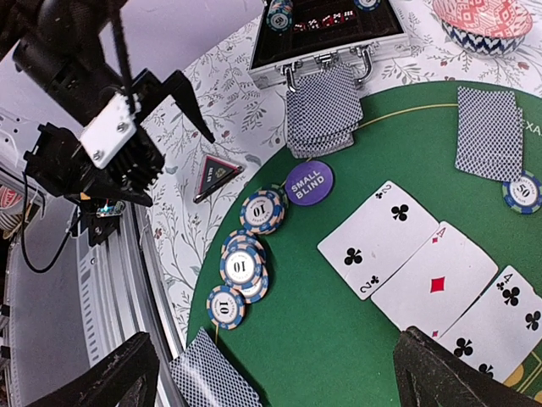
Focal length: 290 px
sensor-to-spot at (313, 151) distance: 27.0 cm.
the spot at (344, 57) z distance from camera: 30.4 cm.
distance camera to the spot at (367, 45): 28.2 cm.
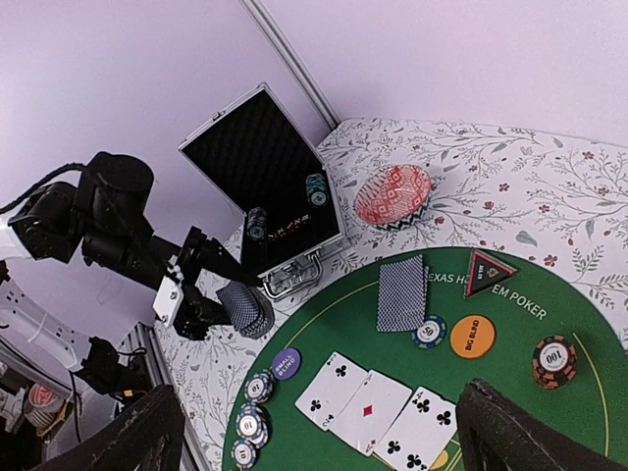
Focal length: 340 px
sensor-to-spot at (190, 323) distance: 26.0 cm.
the spot at (381, 139) z distance from camera: 67.9 cm.
distance camera to the spot at (451, 53): 46.0 cm.
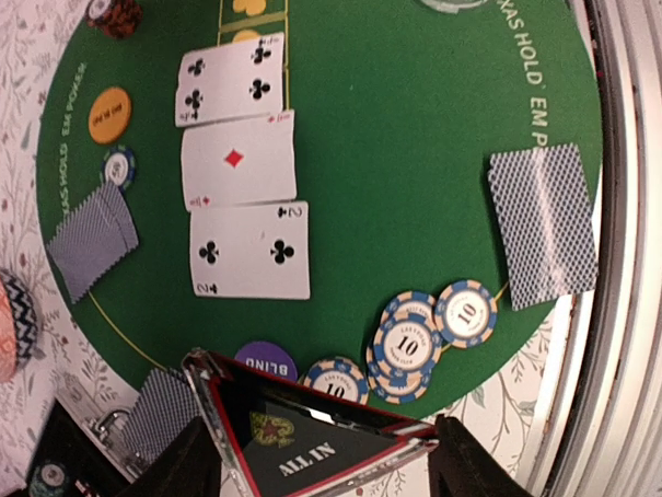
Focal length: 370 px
sensor-to-spot at (153, 349) distance: 26.0 cm.
the spot at (128, 269) z distance from camera: 26.2 cm.
distance camera to the spot at (445, 29): 21.2 cm.
